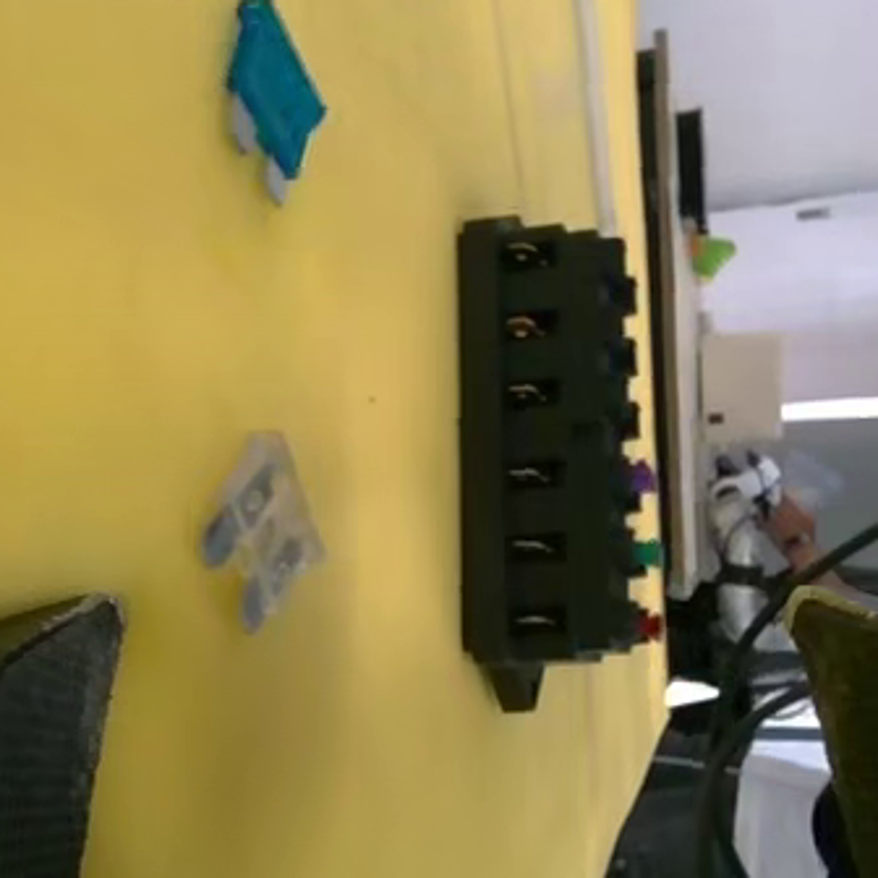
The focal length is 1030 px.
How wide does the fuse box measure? 3.7 centimetres
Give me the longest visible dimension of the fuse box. 9.3 centimetres
